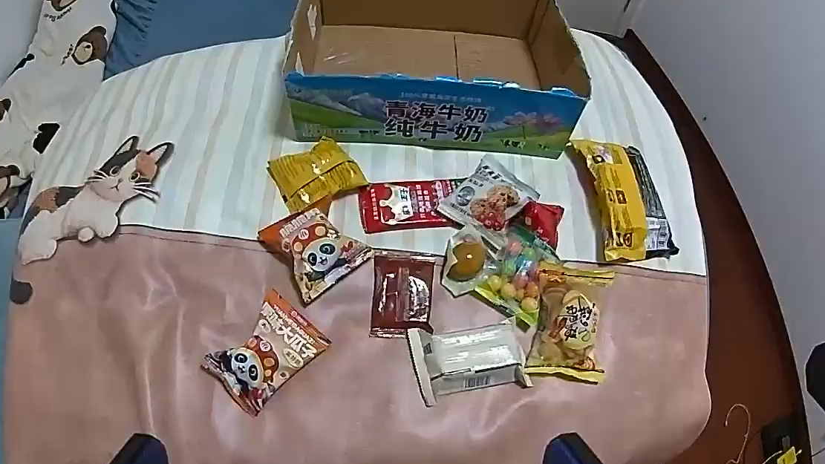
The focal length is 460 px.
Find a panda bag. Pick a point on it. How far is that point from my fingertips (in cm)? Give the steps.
Where the fingertips would meet: pixel (353, 419), depth ≈ 13.1 cm
Panda bag: pixel (282, 341), depth ≈ 44.4 cm
Ahead = object depth − fingertip depth = 44.4 − 13.1 = 31.3 cm
Right of the fingertips ≈ -7.0 cm
Down from the fingertips ≈ 0.6 cm
Total distance = √(ahead² + right² + down²) = √(31.3² + (-7.0)² + 0.6²) = 32.1 cm
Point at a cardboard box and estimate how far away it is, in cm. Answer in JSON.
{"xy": [443, 60], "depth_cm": 51.4}
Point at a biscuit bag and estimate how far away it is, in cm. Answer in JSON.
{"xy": [571, 295], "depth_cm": 43.9}
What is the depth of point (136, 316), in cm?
44.9
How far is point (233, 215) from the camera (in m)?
0.480
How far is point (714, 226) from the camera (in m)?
1.441
